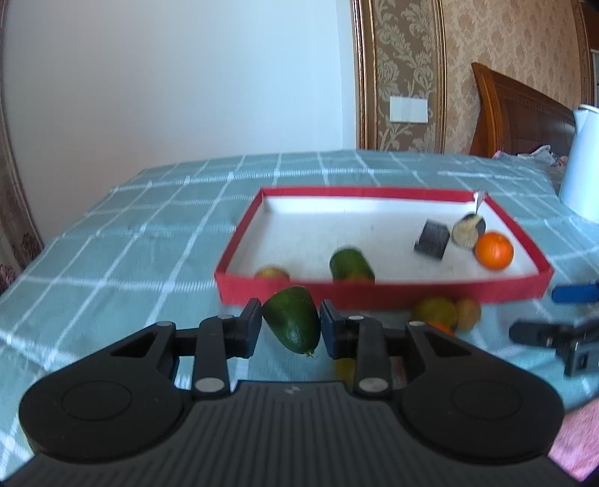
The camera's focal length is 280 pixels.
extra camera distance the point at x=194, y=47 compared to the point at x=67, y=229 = 0.293 m.
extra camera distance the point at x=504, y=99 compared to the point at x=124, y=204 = 0.432 m.
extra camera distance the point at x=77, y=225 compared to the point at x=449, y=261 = 0.133 m.
